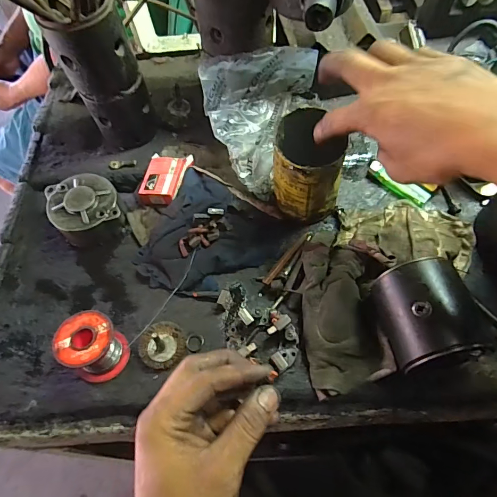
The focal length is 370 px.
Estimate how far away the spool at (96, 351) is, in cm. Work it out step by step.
Endpoints: (60, 324), (124, 368)
Physical size ≈ 7.5 cm
Apparent size = √((124 − 60)² + (368 − 324)²) = 78 px
Distance from the camera = focal length × physical size ÷ apparent size = 370 × 7.5 ÷ 78 = 35.6 cm
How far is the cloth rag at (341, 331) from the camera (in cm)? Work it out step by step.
Endpoints: (322, 245), (341, 395)
Physical size ≈ 14.9 cm
Apparent size = √((341 − 322)² + (395 − 245)²) = 151 px
Distance from the camera = focal length × physical size ÷ apparent size = 370 × 14.9 ÷ 151 = 36.5 cm
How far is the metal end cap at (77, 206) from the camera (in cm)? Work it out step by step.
Endpoints: (45, 210), (121, 210)
Physical size ≈ 8.6 cm
Apparent size = 121 − 45 = 76 px
Distance from the camera = focal length × physical size ÷ apparent size = 370 × 8.6 ÷ 76 = 41.9 cm
